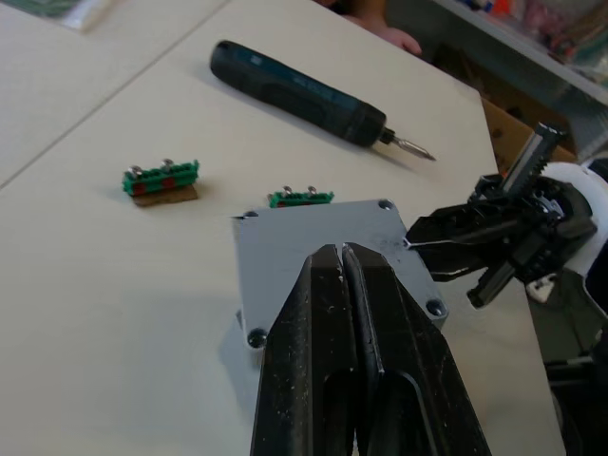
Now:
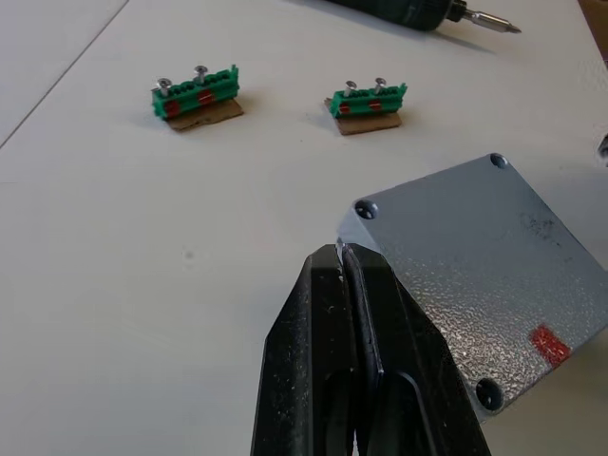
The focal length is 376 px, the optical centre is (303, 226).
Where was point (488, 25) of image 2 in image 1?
[411, 151]
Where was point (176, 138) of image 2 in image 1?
[137, 212]
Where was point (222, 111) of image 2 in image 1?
[180, 194]
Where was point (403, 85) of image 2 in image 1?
[331, 193]
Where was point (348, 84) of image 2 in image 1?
[285, 188]
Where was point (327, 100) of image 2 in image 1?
[269, 195]
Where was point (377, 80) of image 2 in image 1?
[309, 188]
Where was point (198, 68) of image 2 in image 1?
[165, 160]
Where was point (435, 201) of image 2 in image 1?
hidden
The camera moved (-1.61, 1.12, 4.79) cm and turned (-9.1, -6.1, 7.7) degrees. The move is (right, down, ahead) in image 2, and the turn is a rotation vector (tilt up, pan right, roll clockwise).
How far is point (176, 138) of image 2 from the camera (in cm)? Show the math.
In image 1: (137, 212)
Lens distortion: small
With the camera's turn undone = (137, 212) rotated by (9.1, 6.1, -7.7) degrees = (177, 173)
Shift in y = 173 - 138 = 35 px
Pixels from centre = 173 - 226 = -53 px
Depth = (focal length · move down - pixels from centre · move ahead) / shift = (376 · 1.12 - (-53) · 4.79) / 35 = (421.12 - (-253.87)) / 35 = 674.99 / 35 = 19.3 cm
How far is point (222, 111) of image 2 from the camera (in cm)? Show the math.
In image 1: (180, 194)
Lens distortion: small
With the camera's turn undone = (180, 194) rotated by (9.1, 6.1, -7.7) degrees = (214, 149)
Shift in y = 149 - 111 = 38 px
Pixels from centre = 149 - 226 = -77 px
Depth = (focal length · move down - pixels from centre · move ahead) / shift = (376 · 1.12 - (-77) · 4.79) / 38 = (421.12 - (-368.83)) / 38 = 789.95 / 38 = 20.8 cm
